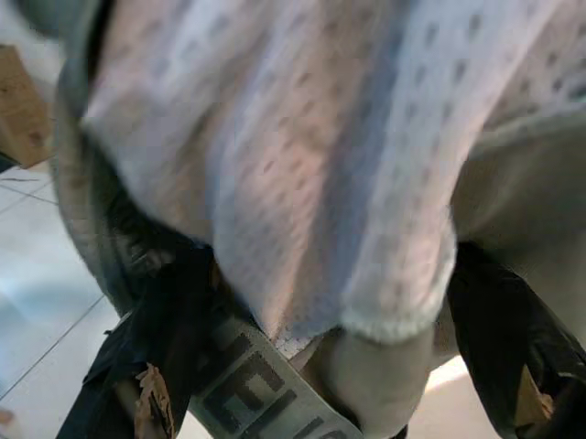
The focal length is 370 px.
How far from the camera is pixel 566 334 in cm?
6.8

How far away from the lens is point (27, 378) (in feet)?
2.782

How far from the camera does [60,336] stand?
90.7cm
